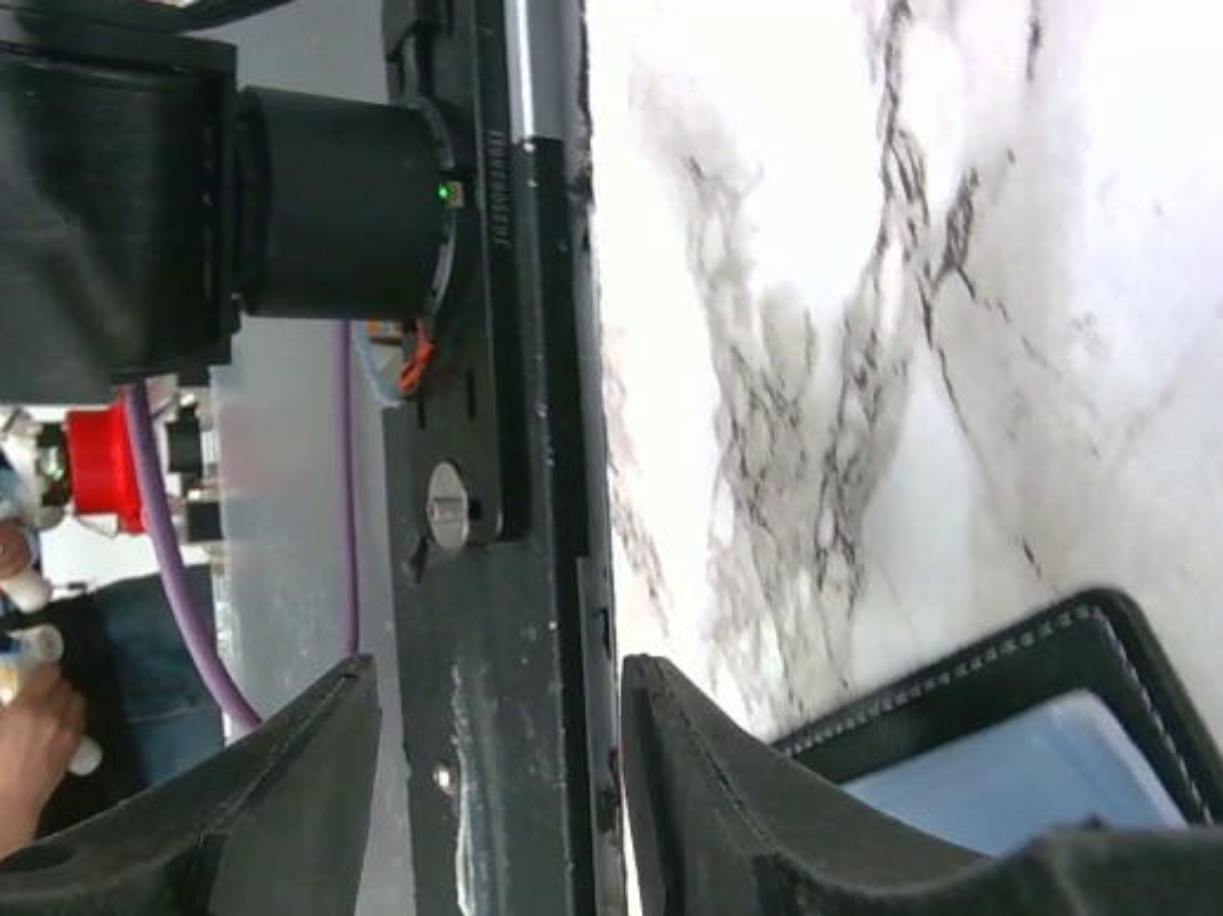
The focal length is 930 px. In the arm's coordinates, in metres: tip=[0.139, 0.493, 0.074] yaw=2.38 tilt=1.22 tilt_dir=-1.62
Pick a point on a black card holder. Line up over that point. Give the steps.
Black card holder: at (1091, 640)
Going straight down, the gripper lands at: (782, 637)
Gap right in the picture ≈ 0.062 m
Gap up in the picture ≈ 0.008 m
Picture right, in the arm's axes = (cos(yaw), sin(yaw)) = (cos(2.38), sin(2.38)) = (-0.724, 0.690)
Picture up, in the arm's axes = (-sin(yaw), cos(yaw)) = (-0.690, -0.724)
Move = gap right × picture right + gap up × picture up = 0.062 × (-0.724, 0.690) + 0.008 × (-0.690, -0.724) = (-0.050, 0.037) m
Goal = tip + move = (0.139, 0.493) + (-0.050, 0.037) = (0.089, 0.530) m
Length of the move = √((-0.050)² + 0.037²) = 0.062 m
Lined up before moving (within 0.02 m)? 0.062 ≥ 0.02, so no
